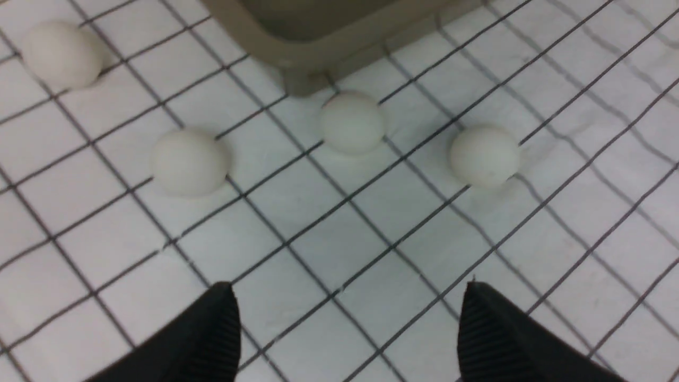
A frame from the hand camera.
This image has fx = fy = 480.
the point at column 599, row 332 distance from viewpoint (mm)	288
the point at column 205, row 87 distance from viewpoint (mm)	313
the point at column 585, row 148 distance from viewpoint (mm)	341
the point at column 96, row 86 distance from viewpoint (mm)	302
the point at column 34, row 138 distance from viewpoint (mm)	284
